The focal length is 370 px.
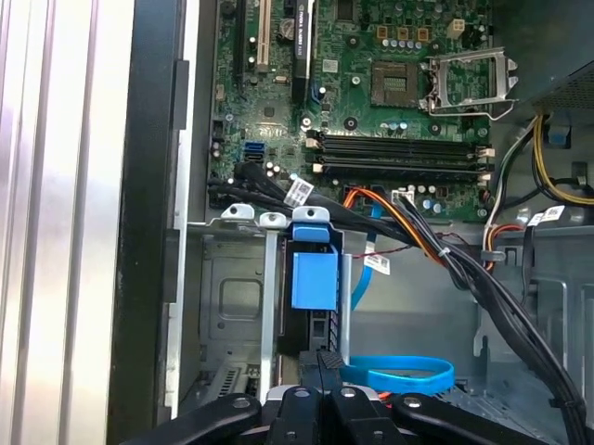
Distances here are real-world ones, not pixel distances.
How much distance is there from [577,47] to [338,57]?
0.175 metres

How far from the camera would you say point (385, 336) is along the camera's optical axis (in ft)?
1.090

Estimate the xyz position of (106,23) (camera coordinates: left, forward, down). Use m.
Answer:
(0.177, 0.341, -0.192)

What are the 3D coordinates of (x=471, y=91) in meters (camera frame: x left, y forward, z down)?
(-0.158, 0.327, -0.123)

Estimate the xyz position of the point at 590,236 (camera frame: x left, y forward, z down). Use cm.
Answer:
(-17.4, 21.4, 0.5)

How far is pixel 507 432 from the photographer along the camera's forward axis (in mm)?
96

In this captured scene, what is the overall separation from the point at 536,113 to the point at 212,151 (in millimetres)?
281

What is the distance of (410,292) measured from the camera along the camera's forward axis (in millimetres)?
336

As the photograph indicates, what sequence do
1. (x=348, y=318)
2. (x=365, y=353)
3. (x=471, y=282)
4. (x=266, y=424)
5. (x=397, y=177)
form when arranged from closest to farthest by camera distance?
1. (x=266, y=424)
2. (x=348, y=318)
3. (x=471, y=282)
4. (x=397, y=177)
5. (x=365, y=353)

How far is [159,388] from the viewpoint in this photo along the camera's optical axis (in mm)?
156

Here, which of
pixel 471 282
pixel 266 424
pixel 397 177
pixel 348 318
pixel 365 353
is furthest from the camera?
pixel 365 353

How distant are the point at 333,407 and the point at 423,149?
0.840ft

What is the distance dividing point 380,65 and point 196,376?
12.18 inches

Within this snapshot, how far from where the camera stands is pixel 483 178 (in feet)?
0.993

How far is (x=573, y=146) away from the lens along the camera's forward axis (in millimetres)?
339

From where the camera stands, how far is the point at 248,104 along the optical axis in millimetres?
321

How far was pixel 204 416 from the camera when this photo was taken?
3.98 inches

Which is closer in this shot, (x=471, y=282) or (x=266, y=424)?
(x=266, y=424)

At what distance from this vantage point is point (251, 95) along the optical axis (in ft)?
1.054

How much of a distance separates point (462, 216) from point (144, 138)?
0.271 m

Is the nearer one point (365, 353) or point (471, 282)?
point (471, 282)

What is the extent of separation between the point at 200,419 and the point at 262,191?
0.179 m

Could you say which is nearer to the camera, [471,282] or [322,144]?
[471,282]
